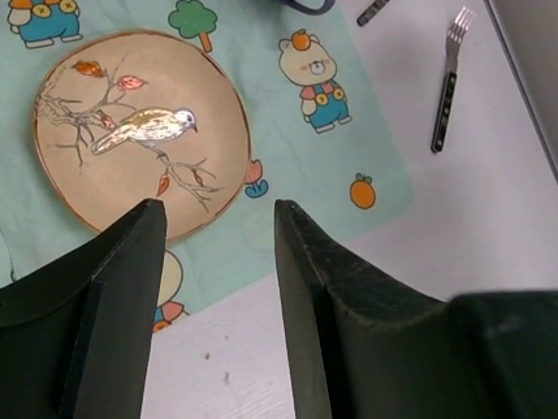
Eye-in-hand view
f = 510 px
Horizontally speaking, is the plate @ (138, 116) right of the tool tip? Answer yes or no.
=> no
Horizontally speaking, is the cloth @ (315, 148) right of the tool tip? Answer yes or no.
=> yes
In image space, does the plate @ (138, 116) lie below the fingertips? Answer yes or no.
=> no
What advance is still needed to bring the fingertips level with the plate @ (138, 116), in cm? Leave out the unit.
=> 24.5
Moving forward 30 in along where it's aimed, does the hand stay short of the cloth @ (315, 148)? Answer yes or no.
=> no
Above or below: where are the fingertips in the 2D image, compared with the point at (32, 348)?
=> above
